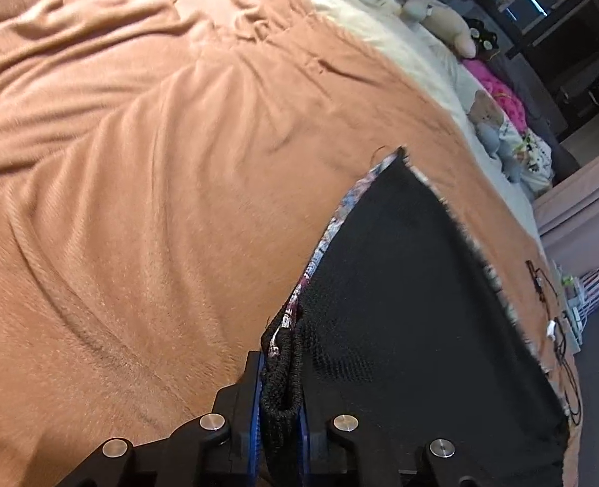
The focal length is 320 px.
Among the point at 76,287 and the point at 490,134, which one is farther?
the point at 490,134

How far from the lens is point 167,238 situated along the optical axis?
0.520 feet

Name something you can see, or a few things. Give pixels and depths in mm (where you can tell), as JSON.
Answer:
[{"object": "tan bedspread", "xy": [77, 190], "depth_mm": 139}, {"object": "pants", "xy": [416, 312]}]

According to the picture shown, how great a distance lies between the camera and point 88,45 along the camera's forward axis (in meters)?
0.19

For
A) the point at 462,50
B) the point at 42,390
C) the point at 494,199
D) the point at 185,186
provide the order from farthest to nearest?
1. the point at 462,50
2. the point at 494,199
3. the point at 185,186
4. the point at 42,390

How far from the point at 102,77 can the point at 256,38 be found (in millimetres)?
248

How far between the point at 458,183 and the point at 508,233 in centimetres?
21.5

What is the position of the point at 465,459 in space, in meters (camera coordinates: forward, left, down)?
(0.054, -0.041, 0.049)

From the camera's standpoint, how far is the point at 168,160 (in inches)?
7.27

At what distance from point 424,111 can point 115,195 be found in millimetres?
608

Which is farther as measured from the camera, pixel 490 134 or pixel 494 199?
pixel 490 134

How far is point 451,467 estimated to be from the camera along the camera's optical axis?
5.2cm

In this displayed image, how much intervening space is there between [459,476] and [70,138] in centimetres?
23.8

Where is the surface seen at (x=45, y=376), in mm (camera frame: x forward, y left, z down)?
(91, 106, 53)

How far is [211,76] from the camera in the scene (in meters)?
0.25

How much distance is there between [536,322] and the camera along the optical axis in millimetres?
463

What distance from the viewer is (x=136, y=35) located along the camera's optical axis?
22.2 cm

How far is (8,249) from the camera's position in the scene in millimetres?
104
